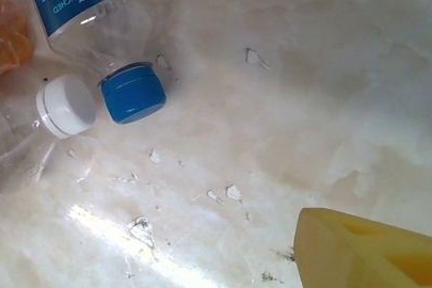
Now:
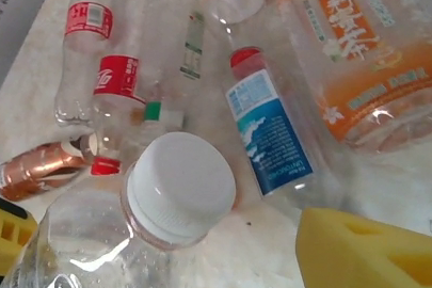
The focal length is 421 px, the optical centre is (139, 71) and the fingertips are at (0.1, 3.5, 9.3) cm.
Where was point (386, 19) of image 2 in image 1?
out of view
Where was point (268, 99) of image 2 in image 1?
out of view
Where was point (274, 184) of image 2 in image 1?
[62, 18]
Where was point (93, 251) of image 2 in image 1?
out of view
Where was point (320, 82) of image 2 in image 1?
out of view
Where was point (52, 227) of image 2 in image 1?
out of view
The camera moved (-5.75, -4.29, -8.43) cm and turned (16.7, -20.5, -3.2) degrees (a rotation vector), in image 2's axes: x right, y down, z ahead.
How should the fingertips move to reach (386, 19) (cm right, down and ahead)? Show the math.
Match in image 1: out of view, so can't triangulate
Estimated depth ≈ 26.0 cm
Right of the camera ≈ 15.4 cm
Down from the camera ≈ -3.3 cm
Offset = (right, down, depth) − fingertips = (15.4, -3.3, 26.0) − (0.1, 3.5, 9.3) = (15.3, -6.8, 16.7) cm
Would the fingertips close on that exact spot? no
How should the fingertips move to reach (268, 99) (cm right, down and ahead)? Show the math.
Match in image 1: out of view, so can't triangulate
Estimated depth ≈ 31.9 cm
Right of the camera = (x − centre x) × depth / focal length = (268 − 139) × 31.9 / 421 = 9.8 cm
Down from the camera = (y − centre y) × depth / focal length = (99 − 71) × 31.9 / 421 = 2.1 cm
Offset = (right, down, depth) − fingertips = (9.8, 2.1, 31.9) − (0.1, 3.5, 9.3) = (9.7, -1.4, 22.6) cm
Would the fingertips close on that exact spot? no
